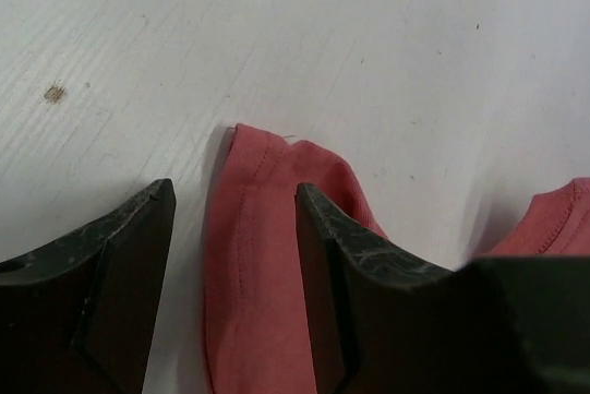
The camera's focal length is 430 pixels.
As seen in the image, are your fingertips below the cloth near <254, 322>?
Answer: No
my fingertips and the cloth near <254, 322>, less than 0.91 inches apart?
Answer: No
